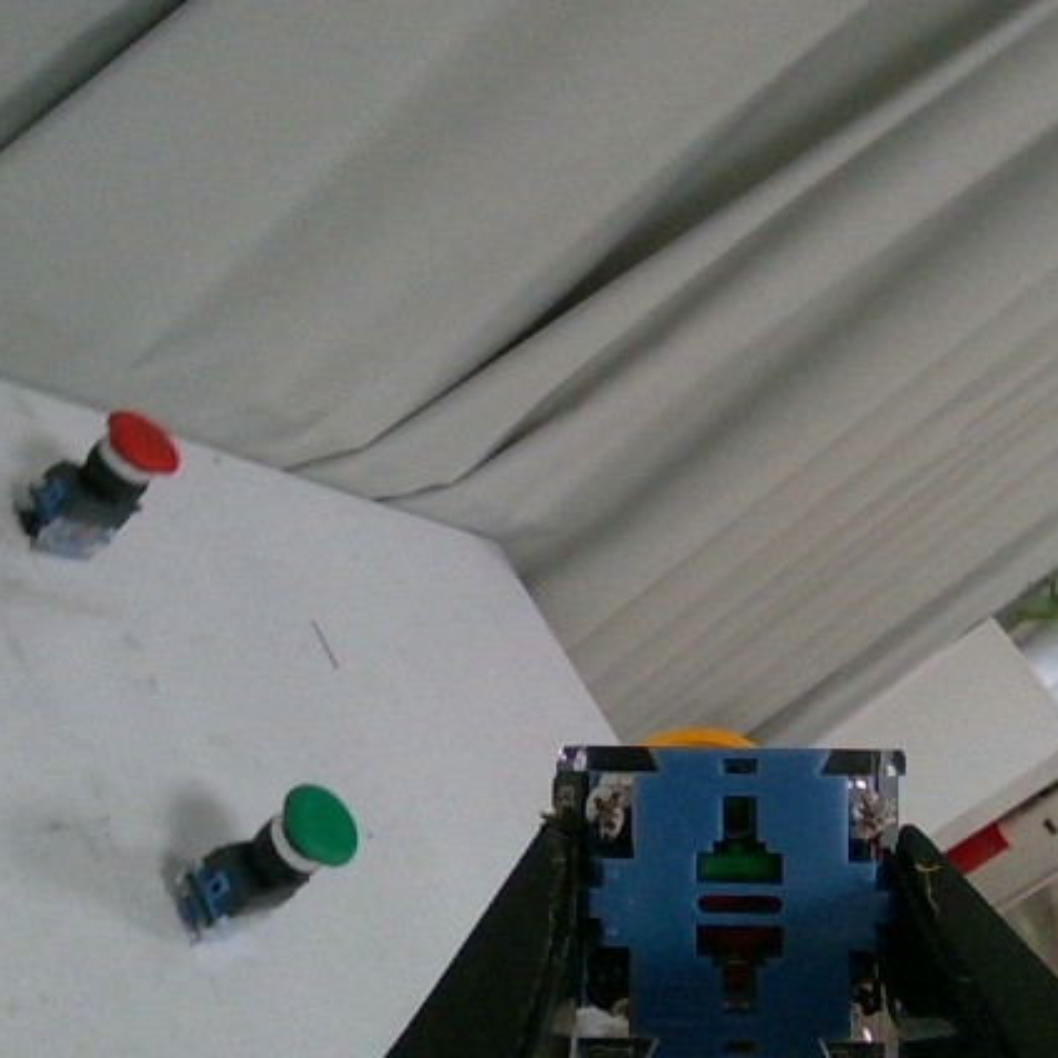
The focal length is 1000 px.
More than 0.023 m wide: is that true of the cap at (x=320, y=829)?
Answer:
Yep.
Okay, the cap at (x=320, y=829) versus the red-capped button at (x=138, y=437): which one's closer to the camera?
Answer:
cap
Estimate the real-world distance between the red-capped button at (x=138, y=437) and the cap at (x=320, y=829). Use m.
Answer:
0.217
